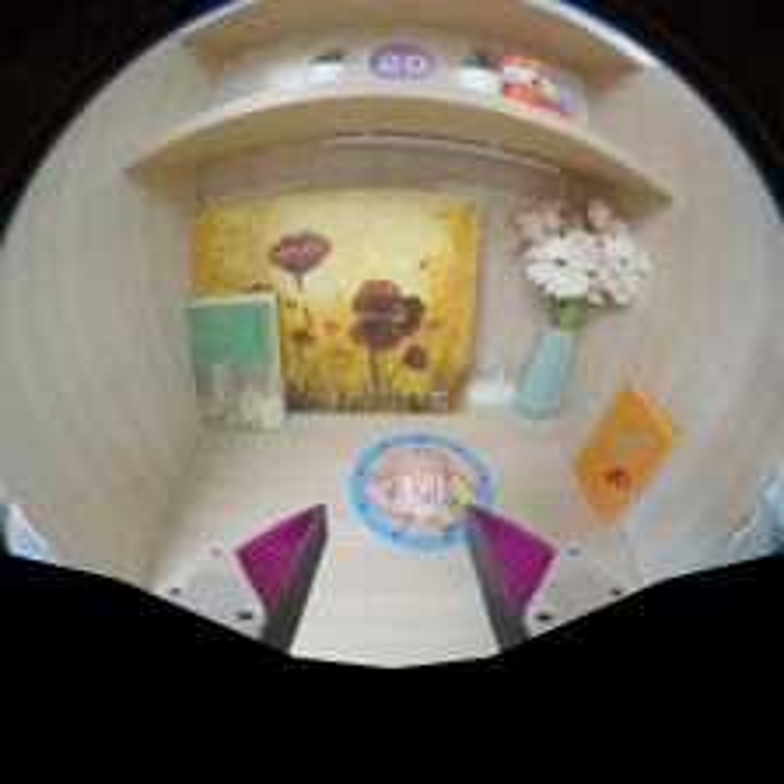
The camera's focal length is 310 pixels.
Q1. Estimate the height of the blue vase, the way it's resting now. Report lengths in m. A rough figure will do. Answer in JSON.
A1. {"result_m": 0.19}

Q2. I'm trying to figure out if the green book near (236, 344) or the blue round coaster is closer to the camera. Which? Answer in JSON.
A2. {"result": "blue round coaster"}

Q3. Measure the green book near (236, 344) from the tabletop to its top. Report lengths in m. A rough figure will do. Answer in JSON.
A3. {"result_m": 0.23}

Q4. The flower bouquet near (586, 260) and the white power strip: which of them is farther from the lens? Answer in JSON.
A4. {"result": "white power strip"}

